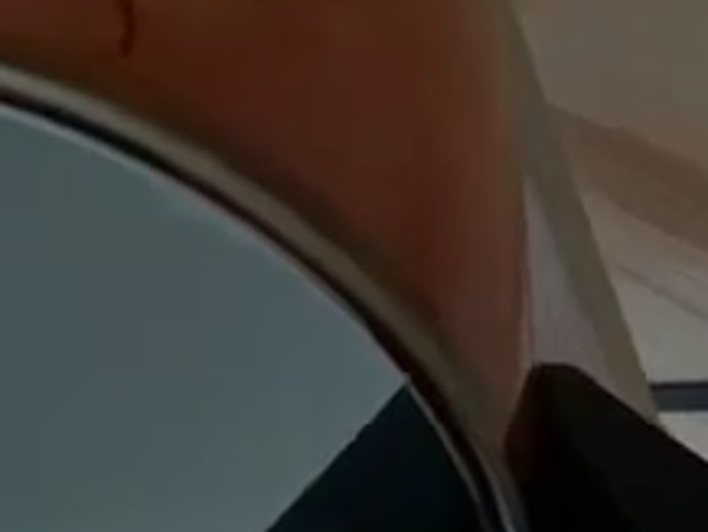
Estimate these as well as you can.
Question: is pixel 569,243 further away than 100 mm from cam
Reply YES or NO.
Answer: YES.

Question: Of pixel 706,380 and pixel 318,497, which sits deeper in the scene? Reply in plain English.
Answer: That would be pixel 706,380.

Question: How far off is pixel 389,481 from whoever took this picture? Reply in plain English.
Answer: I'd estimate 78 mm.

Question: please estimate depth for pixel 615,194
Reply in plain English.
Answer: Roughly 357 mm.

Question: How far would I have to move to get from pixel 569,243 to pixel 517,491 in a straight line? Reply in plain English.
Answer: Looks like 116 mm.

